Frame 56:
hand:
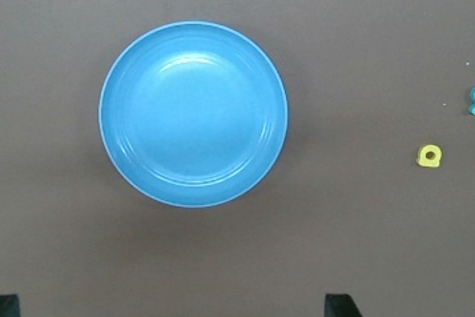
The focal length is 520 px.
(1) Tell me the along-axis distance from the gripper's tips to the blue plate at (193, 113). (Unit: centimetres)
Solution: Approx. 39.8 centimetres.
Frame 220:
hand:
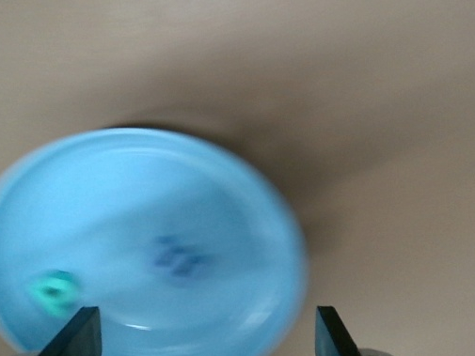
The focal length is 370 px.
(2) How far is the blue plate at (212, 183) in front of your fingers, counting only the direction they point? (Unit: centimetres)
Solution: Approx. 6.2 centimetres.
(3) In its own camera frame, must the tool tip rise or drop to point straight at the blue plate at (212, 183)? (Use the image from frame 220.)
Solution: Up.
